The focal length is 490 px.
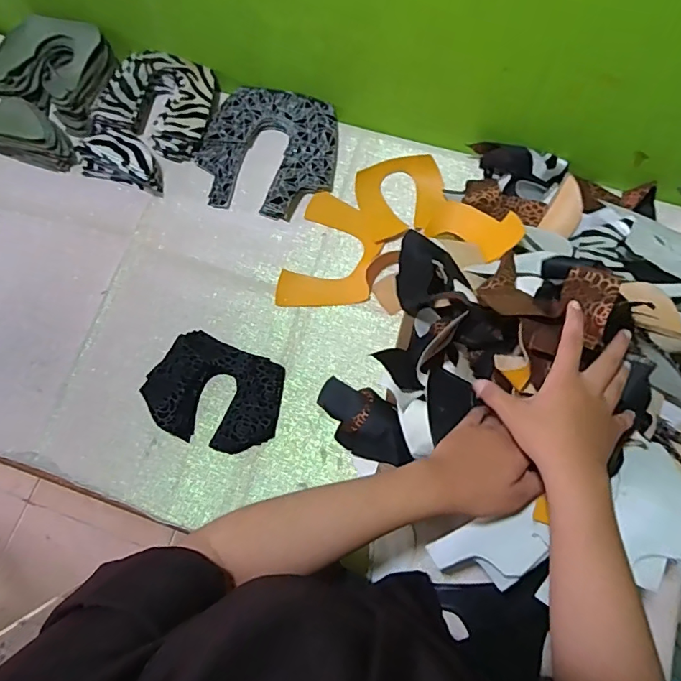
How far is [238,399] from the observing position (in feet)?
1.977

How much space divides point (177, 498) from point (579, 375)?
0.471 meters

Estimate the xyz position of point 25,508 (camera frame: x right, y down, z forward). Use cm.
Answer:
(-86.8, 46.4, 136.1)

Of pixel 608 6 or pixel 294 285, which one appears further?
pixel 294 285

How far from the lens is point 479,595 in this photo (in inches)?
21.16

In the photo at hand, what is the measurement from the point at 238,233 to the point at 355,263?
171 millimetres

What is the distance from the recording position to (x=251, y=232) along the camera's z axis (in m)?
0.698

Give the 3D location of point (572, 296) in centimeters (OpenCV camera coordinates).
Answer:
(21.1, -4.0, 44.9)

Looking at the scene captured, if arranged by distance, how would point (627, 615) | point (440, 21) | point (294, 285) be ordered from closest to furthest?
point (627, 615)
point (440, 21)
point (294, 285)

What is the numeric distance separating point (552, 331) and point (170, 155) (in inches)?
22.88

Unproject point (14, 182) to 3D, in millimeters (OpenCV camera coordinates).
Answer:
(-487, -237, 737)

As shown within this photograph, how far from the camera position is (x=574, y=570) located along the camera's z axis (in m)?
0.364

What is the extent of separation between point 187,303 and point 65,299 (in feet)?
0.553

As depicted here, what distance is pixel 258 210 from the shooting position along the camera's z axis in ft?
2.301

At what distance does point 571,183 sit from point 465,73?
0.615 feet

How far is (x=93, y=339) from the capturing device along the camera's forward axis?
65.9 cm

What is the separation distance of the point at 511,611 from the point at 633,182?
0.556 metres

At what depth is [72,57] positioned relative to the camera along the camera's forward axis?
75.8 cm

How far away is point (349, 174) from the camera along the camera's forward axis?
720 millimetres

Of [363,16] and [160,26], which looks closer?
[363,16]

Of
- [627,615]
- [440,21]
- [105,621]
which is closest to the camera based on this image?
[105,621]

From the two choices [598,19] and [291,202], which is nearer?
[598,19]

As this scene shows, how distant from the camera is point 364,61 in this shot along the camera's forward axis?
0.638m
